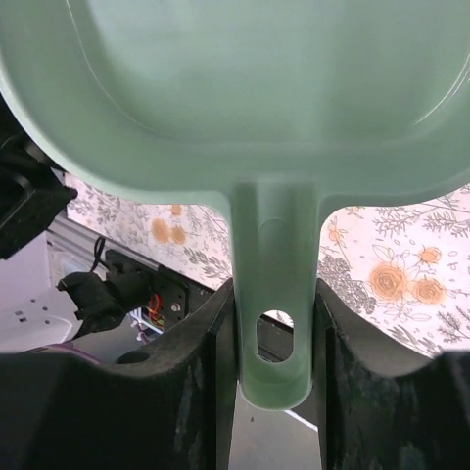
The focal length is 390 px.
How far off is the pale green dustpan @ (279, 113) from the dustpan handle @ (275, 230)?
It comes to 3.8 centimetres.

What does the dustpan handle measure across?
Probably around 2.4 centimetres.

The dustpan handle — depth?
Around 11.1 centimetres.

